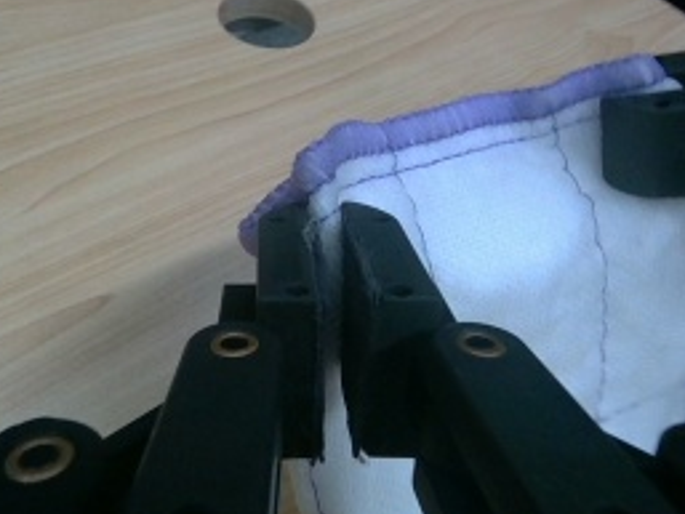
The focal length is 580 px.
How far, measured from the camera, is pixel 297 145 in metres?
0.245

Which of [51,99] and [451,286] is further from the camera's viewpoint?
[51,99]

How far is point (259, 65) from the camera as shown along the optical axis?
0.877 ft

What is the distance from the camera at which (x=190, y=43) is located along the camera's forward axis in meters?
0.265

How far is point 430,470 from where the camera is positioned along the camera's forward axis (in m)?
0.075

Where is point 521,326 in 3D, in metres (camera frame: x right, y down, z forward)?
(0.035, 0.014, 0.122)

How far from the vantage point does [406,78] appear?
0.941ft

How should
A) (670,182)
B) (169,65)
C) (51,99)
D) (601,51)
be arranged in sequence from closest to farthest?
(670,182) < (51,99) < (169,65) < (601,51)

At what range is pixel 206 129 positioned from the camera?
238mm

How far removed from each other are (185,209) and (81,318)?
5.6cm

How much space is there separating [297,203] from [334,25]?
22.7 cm

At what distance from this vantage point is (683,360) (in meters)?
0.154

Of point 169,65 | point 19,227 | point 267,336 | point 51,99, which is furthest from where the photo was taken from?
point 169,65

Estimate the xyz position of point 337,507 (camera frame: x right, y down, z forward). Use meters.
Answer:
(-0.001, 0.040, 0.095)

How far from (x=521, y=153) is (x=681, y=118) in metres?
0.027

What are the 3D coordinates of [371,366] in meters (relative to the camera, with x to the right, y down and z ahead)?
(0.004, 0.014, 0.077)

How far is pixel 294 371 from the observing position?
7.7 cm

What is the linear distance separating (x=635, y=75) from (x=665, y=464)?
8.8 cm

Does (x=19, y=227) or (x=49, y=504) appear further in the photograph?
(x=19, y=227)

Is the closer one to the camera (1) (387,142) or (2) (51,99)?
(1) (387,142)

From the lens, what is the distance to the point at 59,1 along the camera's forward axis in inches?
10.26

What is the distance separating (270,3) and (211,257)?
0.172 metres

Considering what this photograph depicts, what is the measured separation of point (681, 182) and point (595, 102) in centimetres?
2.3
